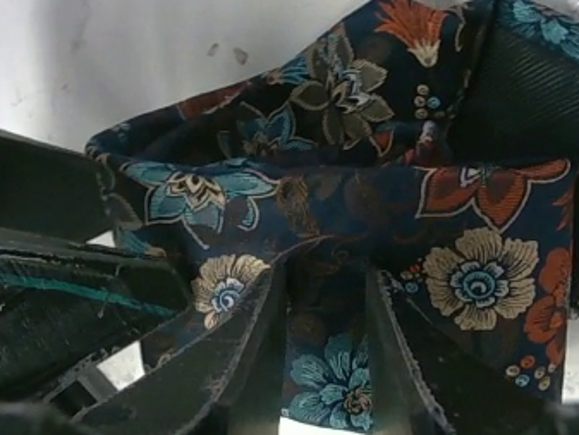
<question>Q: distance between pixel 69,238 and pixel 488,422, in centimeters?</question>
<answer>19.4 centimeters</answer>
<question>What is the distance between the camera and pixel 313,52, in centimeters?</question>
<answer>17.6 centimeters</answer>
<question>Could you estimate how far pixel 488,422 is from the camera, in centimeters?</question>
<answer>6.9 centimeters</answer>
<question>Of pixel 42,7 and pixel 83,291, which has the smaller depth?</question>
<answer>Pixel 83,291</answer>
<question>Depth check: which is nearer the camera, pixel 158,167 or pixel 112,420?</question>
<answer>Pixel 112,420</answer>
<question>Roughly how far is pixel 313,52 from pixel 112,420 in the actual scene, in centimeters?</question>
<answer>12.5 centimeters</answer>
